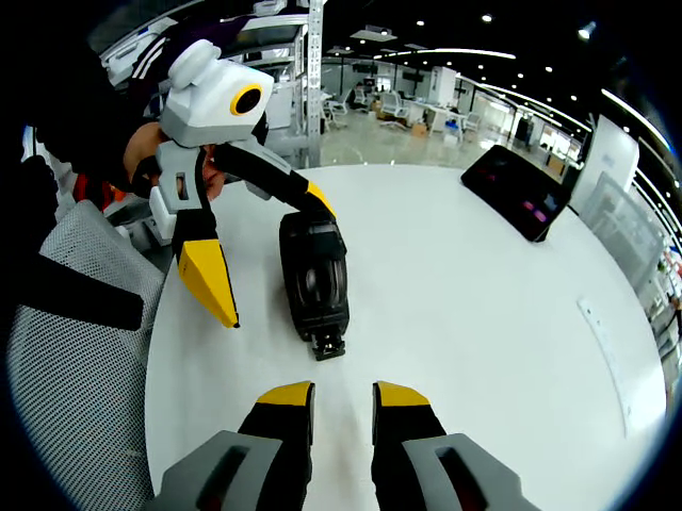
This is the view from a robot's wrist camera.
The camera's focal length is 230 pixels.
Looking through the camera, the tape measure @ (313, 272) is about fifteen centimetres away.
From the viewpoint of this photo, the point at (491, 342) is nineteen centimetres away.
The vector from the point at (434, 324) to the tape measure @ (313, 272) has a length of thirteen centimetres.
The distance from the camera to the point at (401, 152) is two hundred sixty-four centimetres.
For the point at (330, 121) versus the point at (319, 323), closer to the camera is the point at (319, 323).
